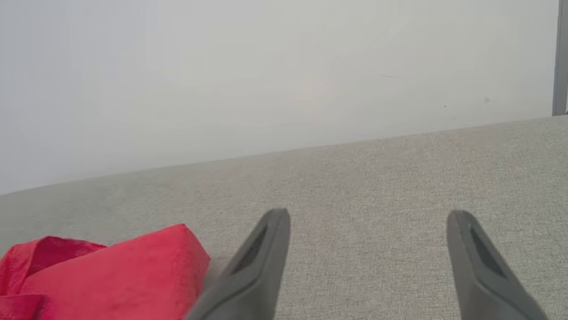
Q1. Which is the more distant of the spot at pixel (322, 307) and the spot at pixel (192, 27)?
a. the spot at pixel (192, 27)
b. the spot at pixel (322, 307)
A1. a.

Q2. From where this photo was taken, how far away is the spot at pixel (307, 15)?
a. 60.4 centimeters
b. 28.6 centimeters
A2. a.

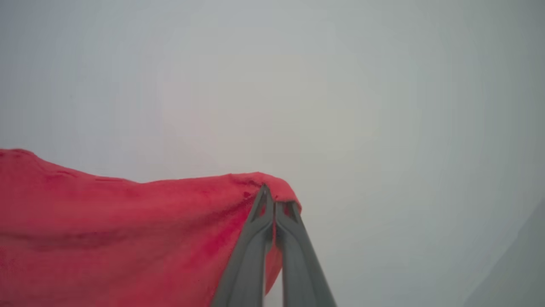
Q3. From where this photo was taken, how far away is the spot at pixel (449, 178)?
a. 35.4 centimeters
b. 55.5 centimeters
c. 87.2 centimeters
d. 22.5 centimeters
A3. a.

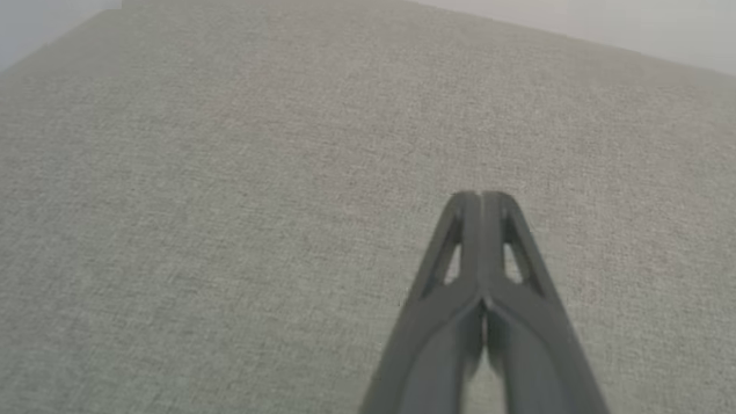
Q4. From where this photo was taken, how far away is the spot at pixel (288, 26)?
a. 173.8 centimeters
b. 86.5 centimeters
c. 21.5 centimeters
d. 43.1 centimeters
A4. d.

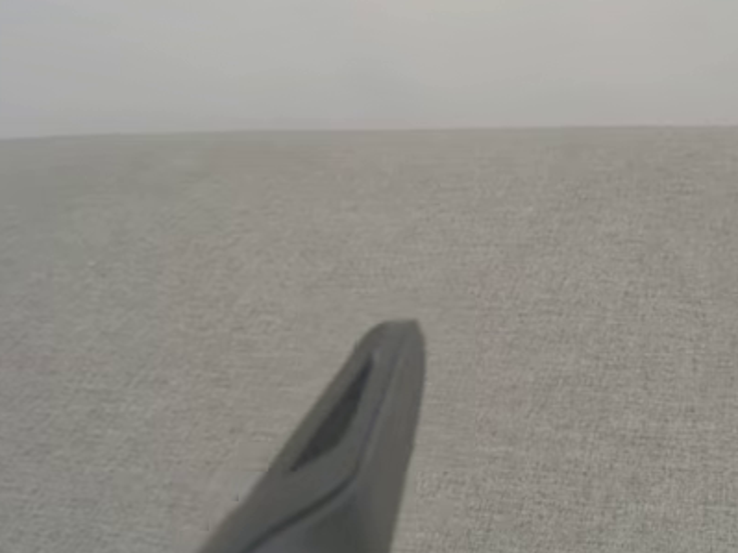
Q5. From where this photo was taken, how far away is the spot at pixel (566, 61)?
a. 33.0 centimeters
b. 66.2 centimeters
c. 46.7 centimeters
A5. b.

